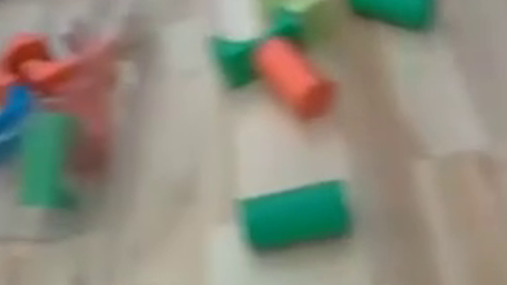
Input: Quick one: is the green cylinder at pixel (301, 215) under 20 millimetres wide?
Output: no
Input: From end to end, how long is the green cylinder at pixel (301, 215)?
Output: 58 millimetres
